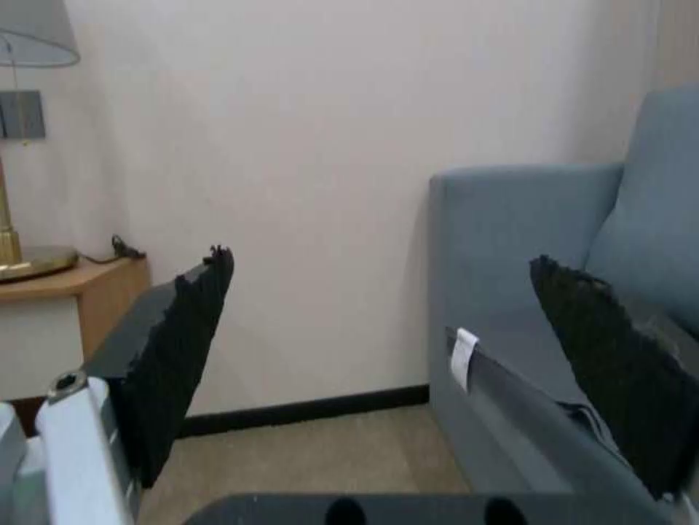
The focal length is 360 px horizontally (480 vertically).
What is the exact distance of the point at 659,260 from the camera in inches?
29.61

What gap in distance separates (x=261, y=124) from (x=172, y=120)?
0.786 ft

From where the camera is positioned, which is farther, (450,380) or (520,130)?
(520,130)

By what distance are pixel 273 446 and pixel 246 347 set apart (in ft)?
0.752

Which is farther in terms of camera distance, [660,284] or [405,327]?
[405,327]

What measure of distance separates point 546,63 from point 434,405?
871 millimetres

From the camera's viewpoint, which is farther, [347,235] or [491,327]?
[347,235]

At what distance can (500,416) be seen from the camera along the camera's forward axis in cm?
65.3

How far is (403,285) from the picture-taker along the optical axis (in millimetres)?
1109

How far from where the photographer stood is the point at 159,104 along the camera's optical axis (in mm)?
958

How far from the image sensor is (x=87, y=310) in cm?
68.5

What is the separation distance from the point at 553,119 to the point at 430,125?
41.1 cm

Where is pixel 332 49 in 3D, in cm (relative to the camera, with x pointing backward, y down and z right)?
(-100.7, -45.8, -5.0)

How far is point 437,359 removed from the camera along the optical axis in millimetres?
1033

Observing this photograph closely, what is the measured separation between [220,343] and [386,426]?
20.86 inches

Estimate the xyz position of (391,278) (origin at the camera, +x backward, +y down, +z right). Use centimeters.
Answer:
(-110.2, 3.6, 13.0)

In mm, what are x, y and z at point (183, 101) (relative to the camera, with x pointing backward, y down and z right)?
(-966, -332, -458)

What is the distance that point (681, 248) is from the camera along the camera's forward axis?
0.717 metres

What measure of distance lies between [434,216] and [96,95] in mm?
958

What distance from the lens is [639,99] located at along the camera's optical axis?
3.783 feet

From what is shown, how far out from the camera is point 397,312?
3.663 feet
